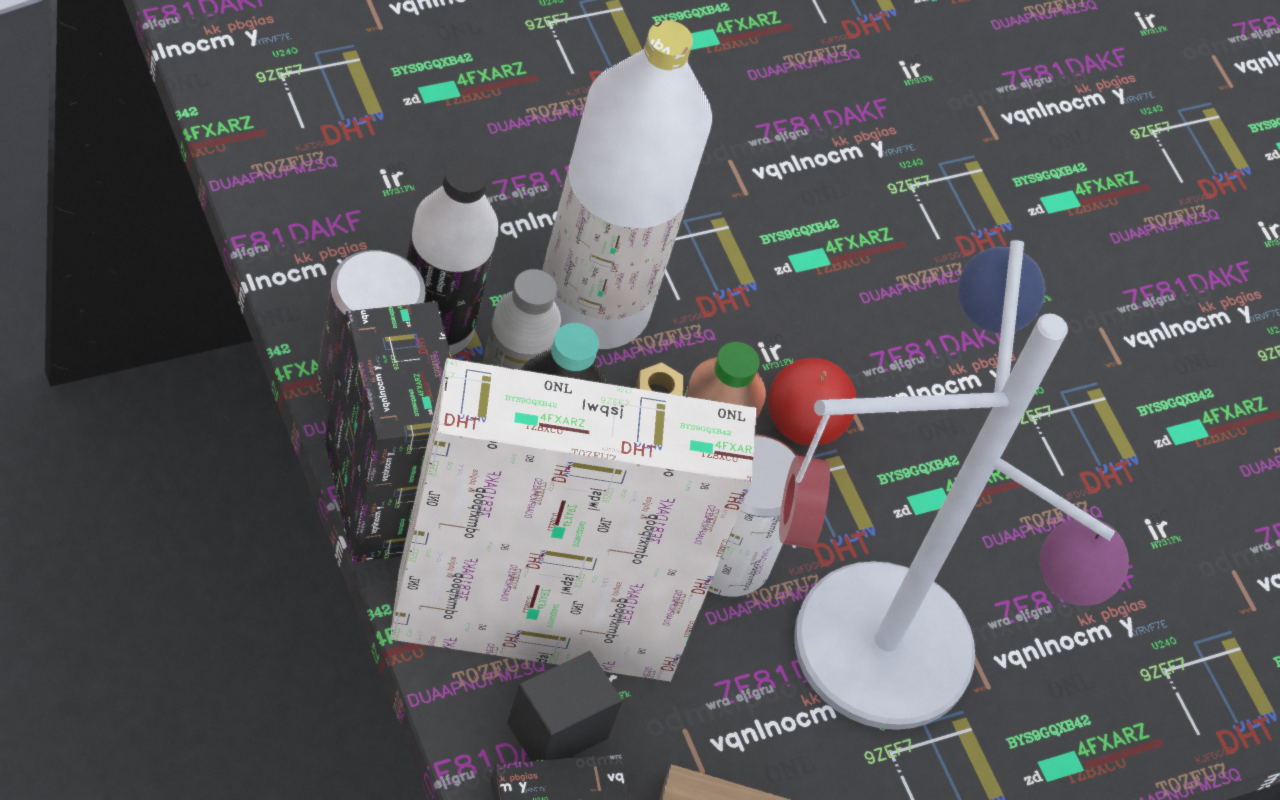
Which of these two is further from the camera: the bottle at [628, 187], the surface at [1244, 177]?
1. the bottle at [628, 187]
2. the surface at [1244, 177]

2

Which of these two is further from the camera: the box at [383, 420], the surface at [181, 252]?
1. the box at [383, 420]
2. the surface at [181, 252]

2

Which of these two is further from the camera: the ball at [1083, 563], the surface at [541, 169]?
1. the ball at [1083, 563]
2. the surface at [541, 169]

2

Which of these two is further from the camera: the surface at [12, 531], the surface at [378, 45]?
1. the surface at [12, 531]
2. the surface at [378, 45]

1

How far is the box at [383, 420] located from the ball at [1083, 563]?
1. 93cm
2. 46cm
3. 188cm
4. 379cm

2

How far is the surface at [638, 699] from me, looking through this camera?
1. 202cm
2. 313cm
3. 484cm
4. 131cm

1

